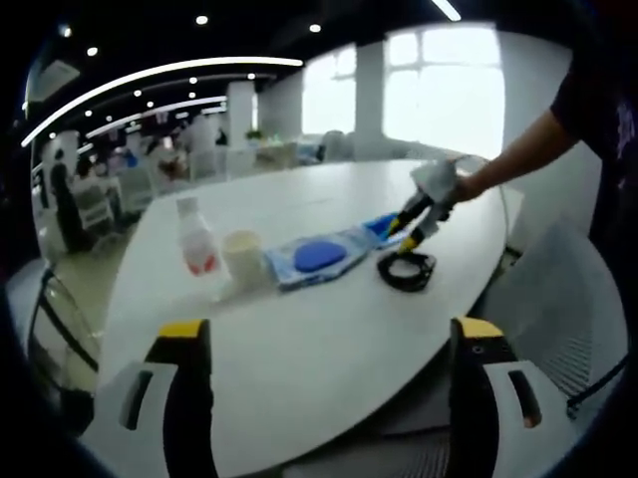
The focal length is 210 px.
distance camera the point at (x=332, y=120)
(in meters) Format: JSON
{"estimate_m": 3.634}
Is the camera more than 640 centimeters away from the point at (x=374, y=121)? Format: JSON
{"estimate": false}
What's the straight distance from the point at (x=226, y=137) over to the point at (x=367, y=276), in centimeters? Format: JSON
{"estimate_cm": 577.1}
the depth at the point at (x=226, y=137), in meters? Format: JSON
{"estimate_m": 4.732}
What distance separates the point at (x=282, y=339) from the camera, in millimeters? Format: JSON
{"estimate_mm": 255}
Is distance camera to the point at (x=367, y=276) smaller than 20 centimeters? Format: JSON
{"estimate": false}
